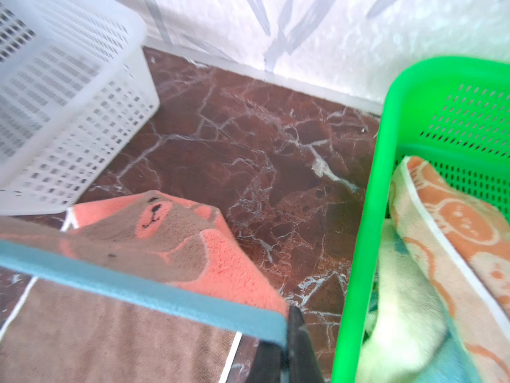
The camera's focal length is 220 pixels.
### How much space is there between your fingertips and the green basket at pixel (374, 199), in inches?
Around 4.5 in to the green basket at pixel (374, 199).

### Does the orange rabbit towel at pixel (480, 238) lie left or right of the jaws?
The answer is right.

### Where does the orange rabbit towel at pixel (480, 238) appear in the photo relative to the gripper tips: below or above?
In the photo, the orange rabbit towel at pixel (480, 238) is above the gripper tips.

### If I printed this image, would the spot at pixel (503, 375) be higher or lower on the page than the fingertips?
In the image, the spot at pixel (503, 375) appears lower than the fingertips.

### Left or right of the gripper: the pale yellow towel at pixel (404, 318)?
Pretty sure it's right.

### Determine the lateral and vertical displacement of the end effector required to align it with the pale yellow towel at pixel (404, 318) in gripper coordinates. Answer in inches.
In the tool frame, pointing the fingers straight at the pale yellow towel at pixel (404, 318) calls for a shift of 4.1 in right and 3.2 in down.

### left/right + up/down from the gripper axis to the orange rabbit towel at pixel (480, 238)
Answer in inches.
In the tool frame, pointing the fingers straight at the orange rabbit towel at pixel (480, 238) calls for a shift of 6.5 in right and 0.9 in down.

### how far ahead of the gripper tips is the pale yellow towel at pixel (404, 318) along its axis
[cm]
It's 5.3 cm.

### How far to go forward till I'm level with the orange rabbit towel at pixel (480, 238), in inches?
3.1 in or so.

